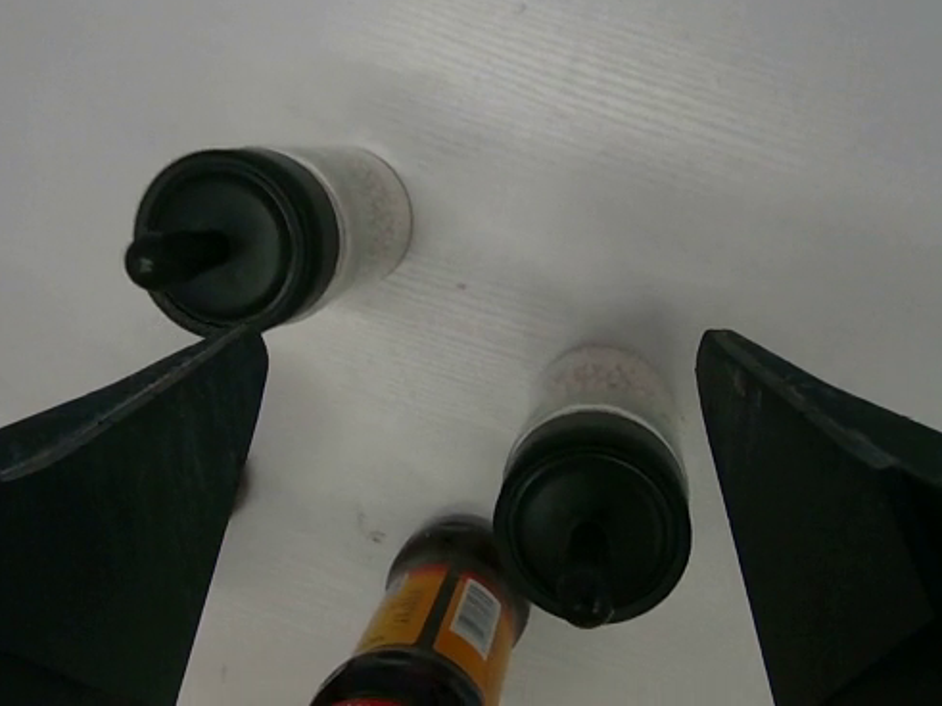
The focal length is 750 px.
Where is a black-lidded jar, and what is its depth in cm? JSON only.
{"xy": [254, 235], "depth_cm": 22.9}
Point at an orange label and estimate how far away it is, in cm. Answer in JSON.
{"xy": [474, 639], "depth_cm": 27.5}
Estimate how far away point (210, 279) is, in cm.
23.2
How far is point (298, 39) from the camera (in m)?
0.333
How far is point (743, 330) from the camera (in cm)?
32.0
